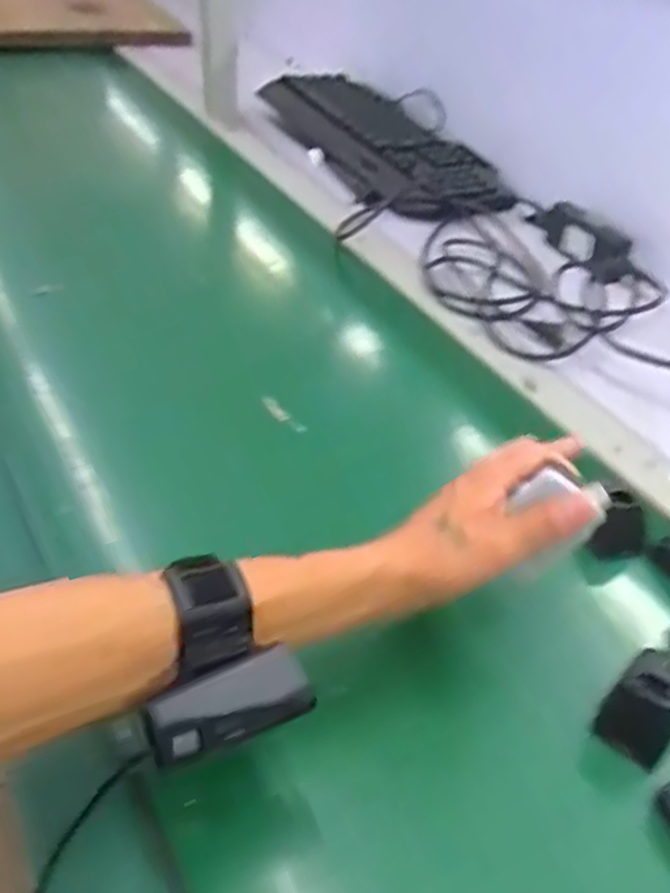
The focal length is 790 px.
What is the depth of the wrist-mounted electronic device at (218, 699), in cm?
34.8
